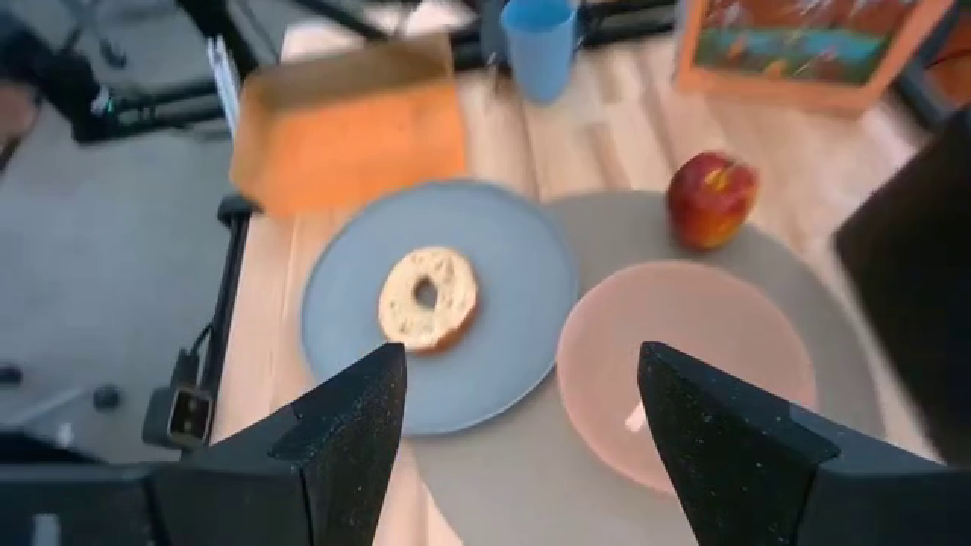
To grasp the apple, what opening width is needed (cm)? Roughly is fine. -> 7
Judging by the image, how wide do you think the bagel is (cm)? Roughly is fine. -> 9
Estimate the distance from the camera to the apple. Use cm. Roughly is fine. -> 40
